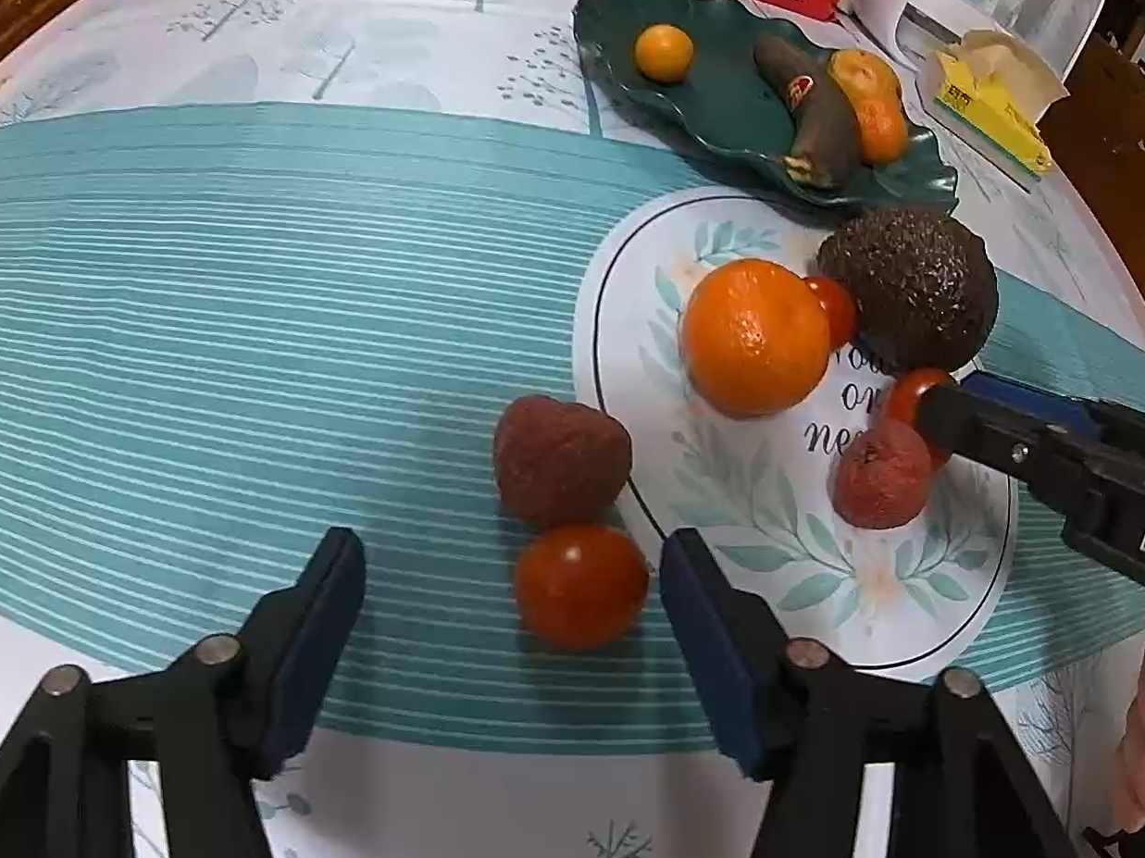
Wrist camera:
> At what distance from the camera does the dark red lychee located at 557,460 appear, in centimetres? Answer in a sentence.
Along the camera's viewing axis, the dark red lychee located at 557,460 is 11.9 cm out.
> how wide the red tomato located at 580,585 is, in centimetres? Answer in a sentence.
The breadth of the red tomato located at 580,585 is about 2.9 cm.
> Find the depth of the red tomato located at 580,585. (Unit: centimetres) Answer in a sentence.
From the viewpoint of this photo, the red tomato located at 580,585 is 11.1 cm away.
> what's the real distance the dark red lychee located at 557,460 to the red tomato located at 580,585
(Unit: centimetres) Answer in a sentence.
The vector from the dark red lychee located at 557,460 to the red tomato located at 580,585 has a length of 2.7 cm.
